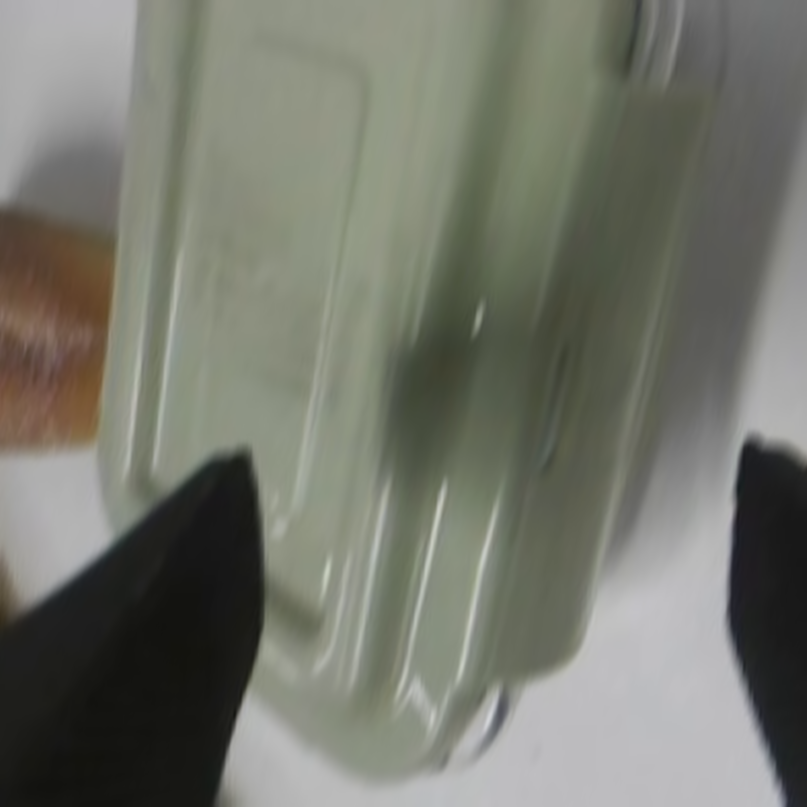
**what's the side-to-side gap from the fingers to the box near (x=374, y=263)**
1.7 cm left

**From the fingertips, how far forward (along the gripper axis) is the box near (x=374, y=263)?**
4.3 cm

